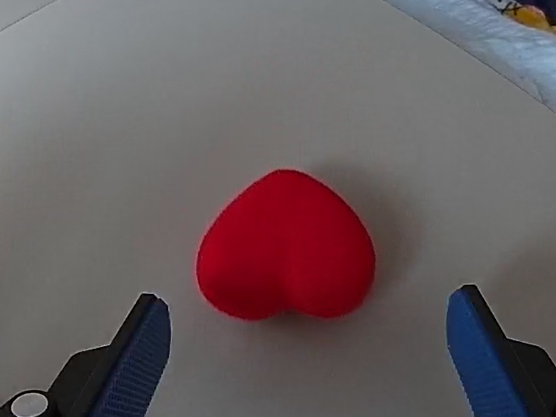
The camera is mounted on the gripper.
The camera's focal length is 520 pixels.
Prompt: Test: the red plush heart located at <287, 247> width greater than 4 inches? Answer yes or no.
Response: No.

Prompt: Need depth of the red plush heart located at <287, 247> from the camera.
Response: 5.2 inches.

